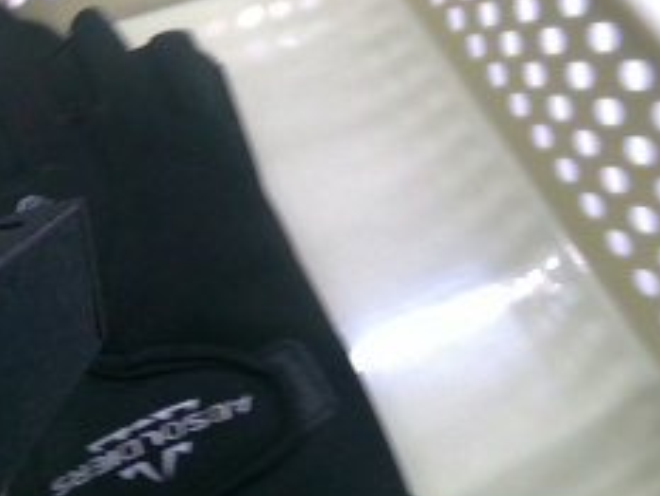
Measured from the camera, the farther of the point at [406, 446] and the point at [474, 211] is the point at [474, 211].
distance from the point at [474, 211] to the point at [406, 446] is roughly 3 inches
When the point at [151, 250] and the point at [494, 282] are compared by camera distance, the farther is the point at [494, 282].
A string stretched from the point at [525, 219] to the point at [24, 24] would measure 8 inches.
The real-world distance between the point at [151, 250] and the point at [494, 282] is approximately 4 inches.
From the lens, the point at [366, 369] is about 7 inches away.
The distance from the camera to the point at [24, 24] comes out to 9 inches.
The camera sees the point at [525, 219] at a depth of 8 inches.
